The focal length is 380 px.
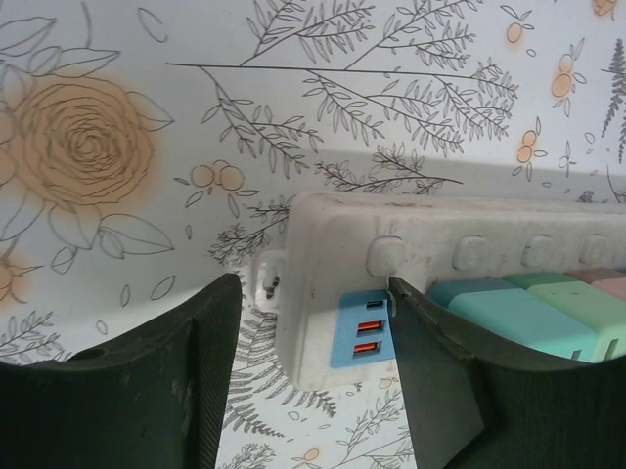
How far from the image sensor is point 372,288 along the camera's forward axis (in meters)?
0.146

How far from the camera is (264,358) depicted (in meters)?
0.176

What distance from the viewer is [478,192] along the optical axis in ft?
0.632

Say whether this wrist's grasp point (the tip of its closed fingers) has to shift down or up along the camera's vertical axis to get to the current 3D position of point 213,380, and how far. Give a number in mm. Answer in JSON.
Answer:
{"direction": "down", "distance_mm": 24}

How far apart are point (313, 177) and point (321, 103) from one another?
29 millimetres

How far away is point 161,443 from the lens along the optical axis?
0.076 m

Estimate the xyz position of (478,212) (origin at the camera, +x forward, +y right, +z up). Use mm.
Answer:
(158, 70, 9)

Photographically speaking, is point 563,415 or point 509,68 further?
point 509,68

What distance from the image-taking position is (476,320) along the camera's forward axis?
0.137 m

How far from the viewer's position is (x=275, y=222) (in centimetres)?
15.6

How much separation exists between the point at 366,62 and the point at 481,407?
12.9 centimetres

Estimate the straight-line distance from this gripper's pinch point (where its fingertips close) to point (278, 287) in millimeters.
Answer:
19

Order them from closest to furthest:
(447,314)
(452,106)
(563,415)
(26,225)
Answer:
(563,415)
(447,314)
(26,225)
(452,106)

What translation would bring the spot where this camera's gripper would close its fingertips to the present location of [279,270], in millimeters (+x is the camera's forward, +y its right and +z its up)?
(10, -14, 4)

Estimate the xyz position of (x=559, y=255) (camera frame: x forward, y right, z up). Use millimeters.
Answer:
(183, 121, -10)

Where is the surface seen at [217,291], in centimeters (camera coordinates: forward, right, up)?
(12.3, -2.9, -1.8)

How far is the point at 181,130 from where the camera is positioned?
0.132 metres

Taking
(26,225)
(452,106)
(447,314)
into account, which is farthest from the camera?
(452,106)

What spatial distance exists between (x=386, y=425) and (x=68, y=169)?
0.210m

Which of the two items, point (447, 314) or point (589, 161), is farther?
point (589, 161)

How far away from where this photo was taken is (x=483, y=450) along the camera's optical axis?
0.221ft

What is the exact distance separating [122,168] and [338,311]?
0.091 m

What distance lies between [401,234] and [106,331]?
0.387ft

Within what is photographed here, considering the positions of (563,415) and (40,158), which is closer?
(563,415)

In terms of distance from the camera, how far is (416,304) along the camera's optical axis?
0.358 ft

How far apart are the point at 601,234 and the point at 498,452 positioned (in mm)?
176

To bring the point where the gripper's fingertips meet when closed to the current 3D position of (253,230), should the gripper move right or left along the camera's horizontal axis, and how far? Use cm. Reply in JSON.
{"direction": "left", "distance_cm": 2.3}
